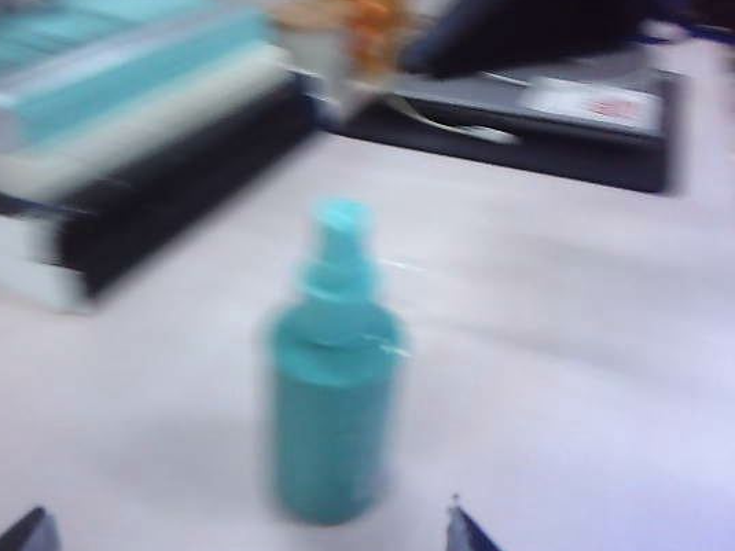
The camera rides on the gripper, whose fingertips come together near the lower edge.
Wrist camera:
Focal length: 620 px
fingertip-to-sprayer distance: 8.5 cm
